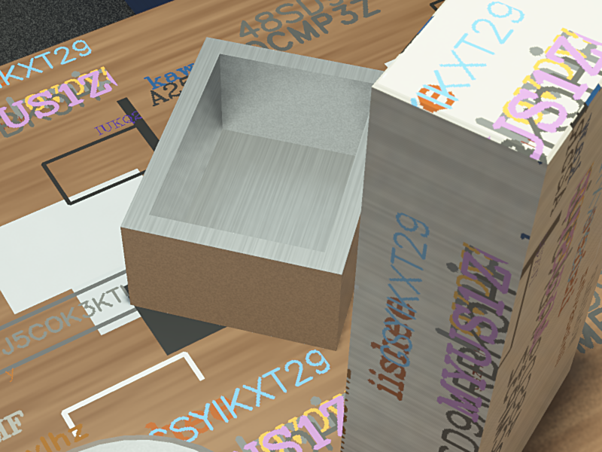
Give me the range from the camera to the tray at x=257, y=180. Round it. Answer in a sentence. Seen from the camera, the tray at x=257, y=180 lies at a depth of 47 centimeters.
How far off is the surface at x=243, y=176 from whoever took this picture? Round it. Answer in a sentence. The estimated depth of the surface at x=243, y=176 from the camera is 47 centimeters.
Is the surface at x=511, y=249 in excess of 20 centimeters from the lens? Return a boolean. true
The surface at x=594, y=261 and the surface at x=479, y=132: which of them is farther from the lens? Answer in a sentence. In this photo, of the surface at x=594, y=261 and the surface at x=479, y=132, the more distant one is the surface at x=594, y=261.
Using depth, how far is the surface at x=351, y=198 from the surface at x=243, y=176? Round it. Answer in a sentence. The actual distance between the surface at x=351, y=198 and the surface at x=243, y=176 is close to 7 centimeters.
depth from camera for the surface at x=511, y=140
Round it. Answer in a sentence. In this image, the depth of the surface at x=511, y=140 is roughly 25 centimeters.
